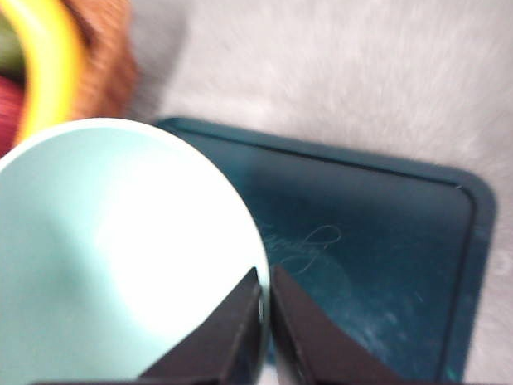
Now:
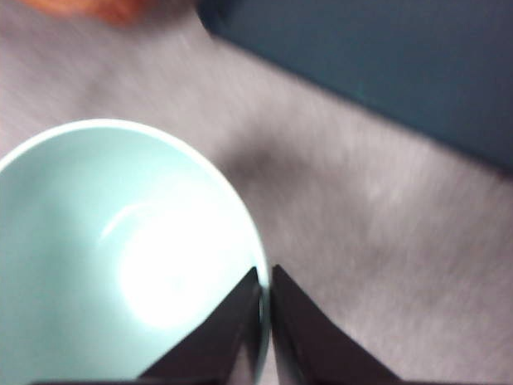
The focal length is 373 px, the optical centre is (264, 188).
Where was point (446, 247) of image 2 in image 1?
out of view
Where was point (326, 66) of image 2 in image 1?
hidden
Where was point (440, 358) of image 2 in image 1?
out of view
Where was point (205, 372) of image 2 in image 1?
on the gripper
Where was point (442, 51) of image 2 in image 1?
hidden
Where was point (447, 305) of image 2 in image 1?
out of view
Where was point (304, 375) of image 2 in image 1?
on the gripper
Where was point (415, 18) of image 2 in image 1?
hidden
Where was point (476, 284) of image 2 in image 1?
out of view
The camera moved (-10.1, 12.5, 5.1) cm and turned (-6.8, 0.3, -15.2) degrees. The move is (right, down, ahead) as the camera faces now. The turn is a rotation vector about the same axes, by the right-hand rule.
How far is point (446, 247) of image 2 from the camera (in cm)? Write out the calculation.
In image 1: out of view, so can't triangulate
Depth by eye ≈ 19.4 cm
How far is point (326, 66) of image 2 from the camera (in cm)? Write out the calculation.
In image 1: hidden, so can't triangulate
Depth by eye ≈ 22.8 cm
